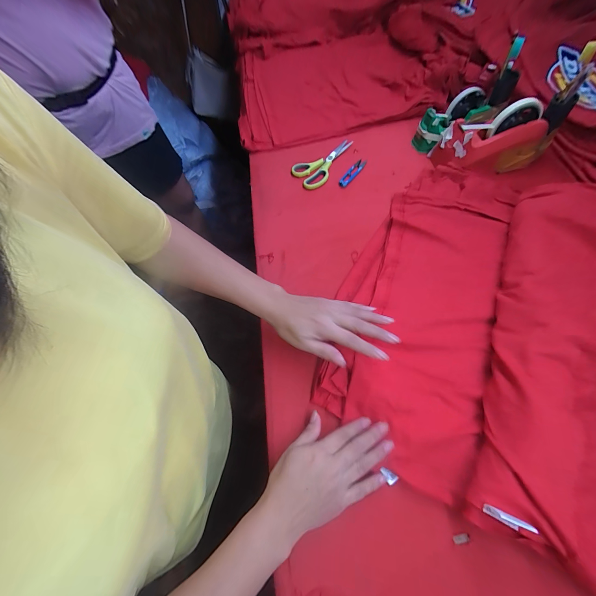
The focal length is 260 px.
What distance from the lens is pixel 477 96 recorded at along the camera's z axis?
0.546m

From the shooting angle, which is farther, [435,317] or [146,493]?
[435,317]

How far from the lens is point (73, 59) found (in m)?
0.564

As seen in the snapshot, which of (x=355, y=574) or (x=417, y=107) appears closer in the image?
(x=355, y=574)

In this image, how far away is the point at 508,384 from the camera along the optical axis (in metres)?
0.320

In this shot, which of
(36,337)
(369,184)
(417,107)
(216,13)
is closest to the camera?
(36,337)

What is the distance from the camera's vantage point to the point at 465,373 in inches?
14.33

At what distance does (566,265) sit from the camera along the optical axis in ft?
1.227

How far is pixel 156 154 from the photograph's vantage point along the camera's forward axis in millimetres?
826

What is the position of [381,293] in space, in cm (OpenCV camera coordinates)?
(13.6, -0.7, 43.0)

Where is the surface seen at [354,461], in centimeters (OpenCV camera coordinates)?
(6.7, 19.4, 31.2)

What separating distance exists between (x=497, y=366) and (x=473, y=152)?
428 mm

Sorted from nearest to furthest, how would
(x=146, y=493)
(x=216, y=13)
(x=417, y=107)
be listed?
(x=146, y=493)
(x=417, y=107)
(x=216, y=13)

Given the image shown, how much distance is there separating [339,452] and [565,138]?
0.772 metres

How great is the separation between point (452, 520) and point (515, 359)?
206 millimetres

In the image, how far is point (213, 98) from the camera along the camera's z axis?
3.806ft

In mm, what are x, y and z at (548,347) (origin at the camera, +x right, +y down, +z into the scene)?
(294, 58, 310)

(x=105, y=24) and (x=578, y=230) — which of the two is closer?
(x=578, y=230)

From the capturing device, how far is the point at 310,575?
304mm

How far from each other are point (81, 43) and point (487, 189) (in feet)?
2.891

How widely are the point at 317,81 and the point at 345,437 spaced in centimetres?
87.9

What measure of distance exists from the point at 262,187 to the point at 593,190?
57.3cm

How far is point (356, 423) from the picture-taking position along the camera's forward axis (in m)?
0.340
